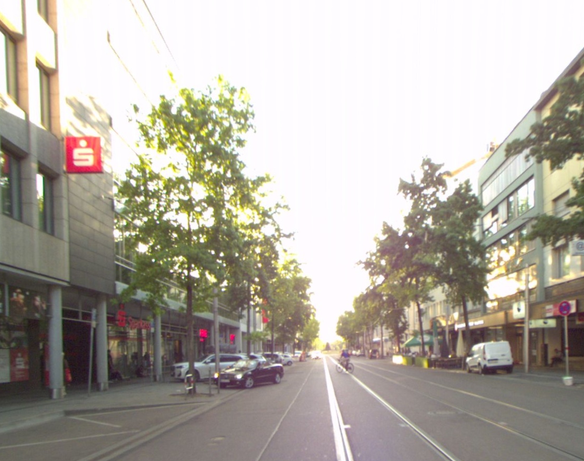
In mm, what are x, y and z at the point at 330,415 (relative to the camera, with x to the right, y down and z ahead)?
(998, 4623, 11339)

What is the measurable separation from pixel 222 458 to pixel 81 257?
12.9m

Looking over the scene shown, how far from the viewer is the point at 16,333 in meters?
19.1

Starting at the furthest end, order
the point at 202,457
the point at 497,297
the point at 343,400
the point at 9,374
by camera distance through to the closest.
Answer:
the point at 497,297
the point at 9,374
the point at 343,400
the point at 202,457

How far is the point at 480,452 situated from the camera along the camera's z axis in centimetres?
670

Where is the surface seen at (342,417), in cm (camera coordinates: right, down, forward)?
(124, 446, 1085)

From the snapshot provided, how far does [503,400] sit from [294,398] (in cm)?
697

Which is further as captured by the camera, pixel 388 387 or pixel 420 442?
pixel 388 387

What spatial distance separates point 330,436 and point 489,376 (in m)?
19.1

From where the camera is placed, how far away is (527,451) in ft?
21.9

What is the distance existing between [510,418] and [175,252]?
1145 centimetres

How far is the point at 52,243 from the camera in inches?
644

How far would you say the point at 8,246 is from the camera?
1418cm

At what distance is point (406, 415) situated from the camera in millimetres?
10852

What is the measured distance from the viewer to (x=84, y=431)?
10336 mm

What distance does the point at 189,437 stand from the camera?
9402 millimetres

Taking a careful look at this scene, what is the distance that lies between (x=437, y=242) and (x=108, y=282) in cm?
1782

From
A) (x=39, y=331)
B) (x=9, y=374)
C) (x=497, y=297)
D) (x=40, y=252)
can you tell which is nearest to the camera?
(x=40, y=252)

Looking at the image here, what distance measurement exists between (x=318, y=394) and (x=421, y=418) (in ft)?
23.7

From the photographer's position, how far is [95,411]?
42.2 feet

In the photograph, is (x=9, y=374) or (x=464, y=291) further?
(x=464, y=291)

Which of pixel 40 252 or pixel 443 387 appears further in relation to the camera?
pixel 443 387

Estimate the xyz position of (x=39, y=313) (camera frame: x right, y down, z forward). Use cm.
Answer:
(-792, 273, 1570)
